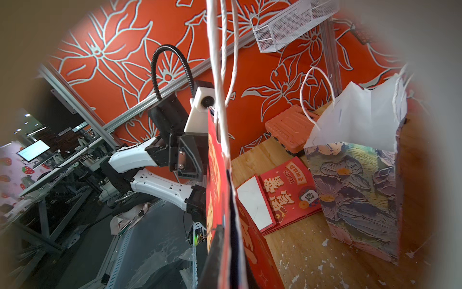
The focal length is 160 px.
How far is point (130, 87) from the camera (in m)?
0.649
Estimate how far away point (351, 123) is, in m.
0.352
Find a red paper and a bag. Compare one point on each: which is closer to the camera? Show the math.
Red paper: pixel (289, 188), depth ≈ 54.2 cm
Bag: pixel (350, 147), depth ≈ 23.5 cm
Comparison: 23.5 < 54.2
Closer: bag
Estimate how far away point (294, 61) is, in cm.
74.6
